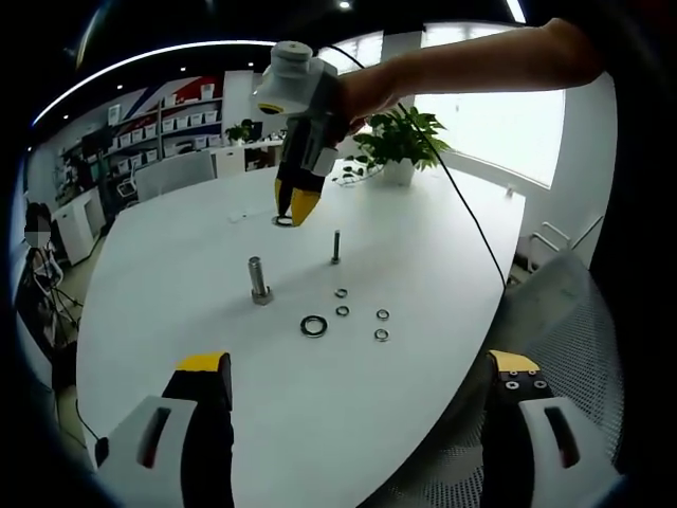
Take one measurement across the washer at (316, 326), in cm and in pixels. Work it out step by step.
Real size: about 3.3 cm
Edge pixels: (300, 326), (327, 326)
Apparent size = 327 - 300 = 27 px
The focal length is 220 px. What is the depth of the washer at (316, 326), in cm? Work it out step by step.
Distance = focal length * real size / apparent size = 220 * 3.3 / 27 = 26.9 cm
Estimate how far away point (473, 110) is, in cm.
174.2
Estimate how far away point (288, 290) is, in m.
0.319
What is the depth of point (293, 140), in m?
0.233
